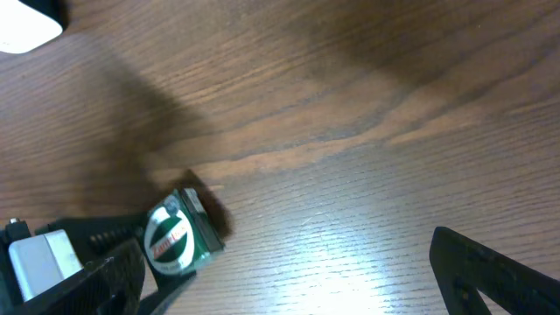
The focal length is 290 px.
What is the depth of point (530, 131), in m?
0.179
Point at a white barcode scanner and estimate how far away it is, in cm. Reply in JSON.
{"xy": [30, 17], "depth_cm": 26.8}
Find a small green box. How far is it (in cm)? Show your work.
Pixel: (181, 241)
Edges: (159, 203), (194, 270)
Size in the image = sqrt((194 - 159)**2 + (270 - 203)**2) = 76 px
Actual size ~ 6.3 cm
Depth = focal length * actual size / size in the image = 290 * 6.3 / 76 = 24.0 cm
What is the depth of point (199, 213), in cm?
24.4
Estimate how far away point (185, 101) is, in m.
0.258
